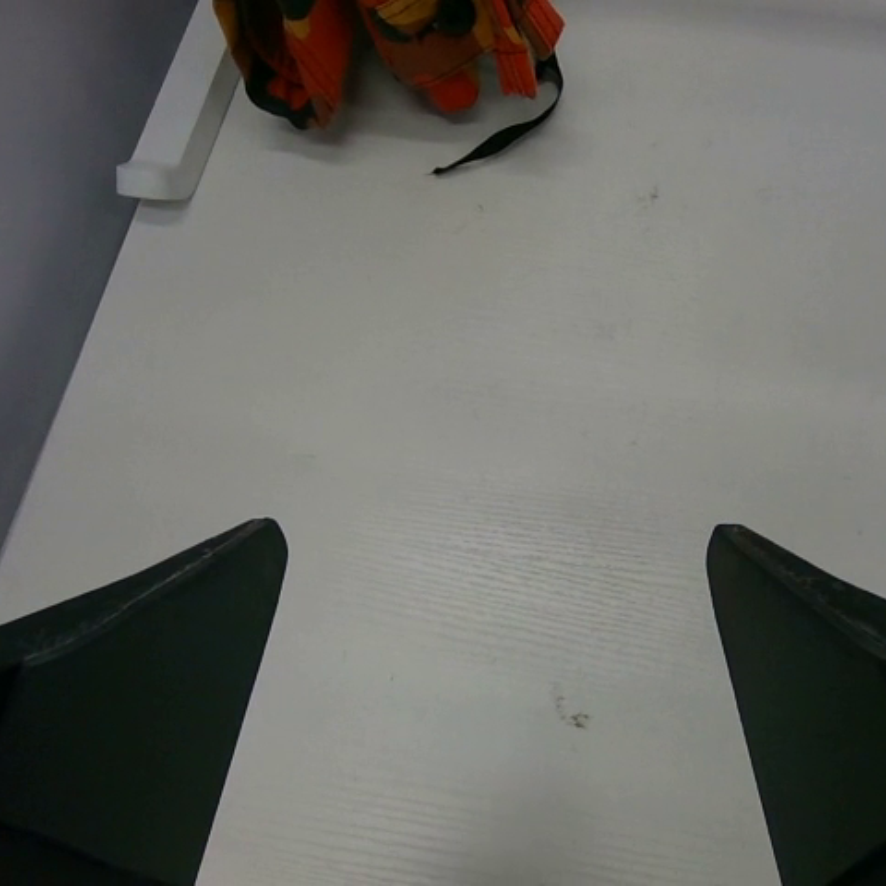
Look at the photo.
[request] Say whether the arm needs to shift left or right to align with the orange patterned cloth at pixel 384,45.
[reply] left
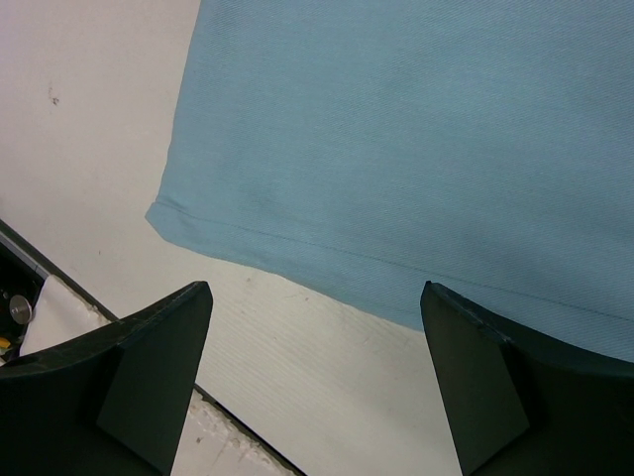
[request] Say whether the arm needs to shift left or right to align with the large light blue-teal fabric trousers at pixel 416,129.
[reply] right
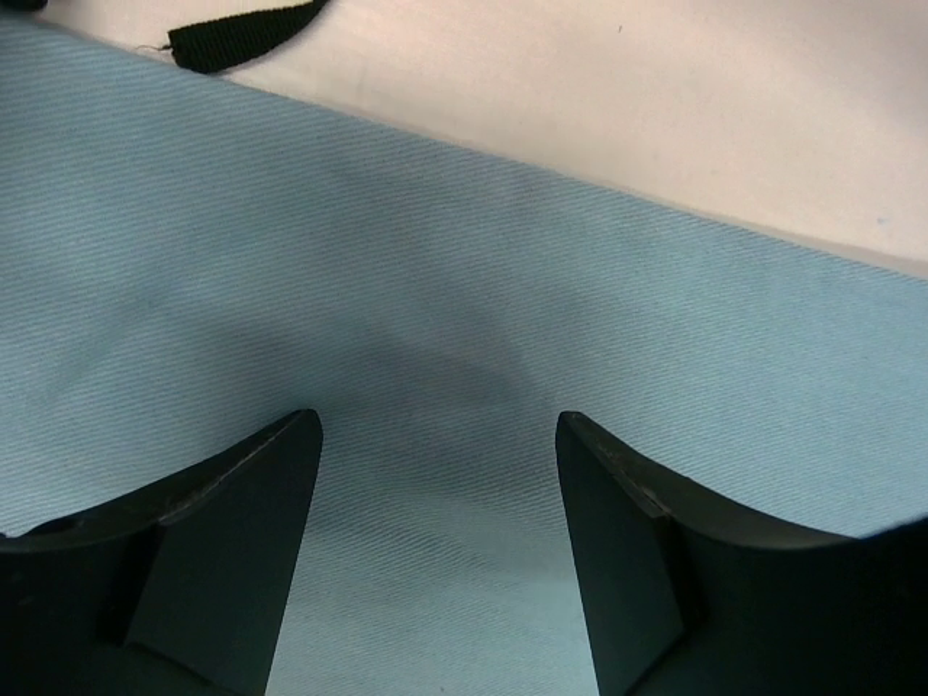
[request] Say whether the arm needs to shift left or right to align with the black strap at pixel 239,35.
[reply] left
